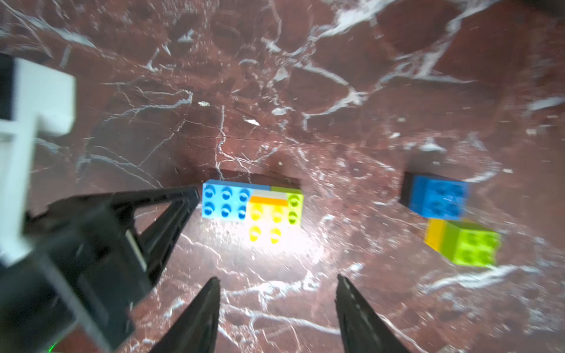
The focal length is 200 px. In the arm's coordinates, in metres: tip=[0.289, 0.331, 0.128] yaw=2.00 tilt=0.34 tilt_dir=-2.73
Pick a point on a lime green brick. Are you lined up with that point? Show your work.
Lime green brick: pixel (471, 243)
Going straight down, the gripper lands at: (278, 221)
Error right in the image ~ 0.171 m
Error up in the image ~ -0.016 m
Image right, in the arm's axes = (cos(yaw), sin(yaw)) = (cos(2.00), sin(2.00)) = (-0.416, 0.909)
Image up, in the arm's axes = (-sin(yaw), cos(yaw)) = (-0.909, -0.416)
Move = error right * image right + error up * image up = 0.171 * (-0.416, 0.909) + (-0.016) * (-0.909, -0.416) = (-0.057, 0.162) m
Goal = tip + move = (0.289, 0.331) + (-0.057, 0.162) = (0.232, 0.493) m
Length of the move = sqrt((-0.057)**2 + 0.162**2) = 0.172 m
Lined up (within 0.02 m)? 0.172 >= 0.02, so no
